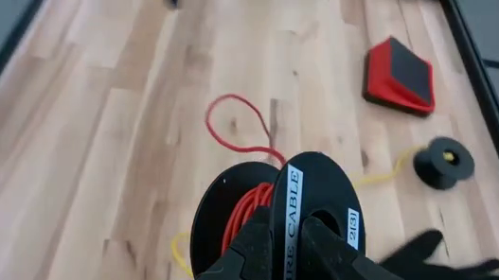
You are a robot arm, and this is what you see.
Q: Any idea how wide the small black reel @ x=444, y=162 is? Use centimetres. Just the number.
A: 7.3
Q: What depth does the camera see the small black reel @ x=444, y=162 at? Use centimetres. Just the number.
A: 40.5
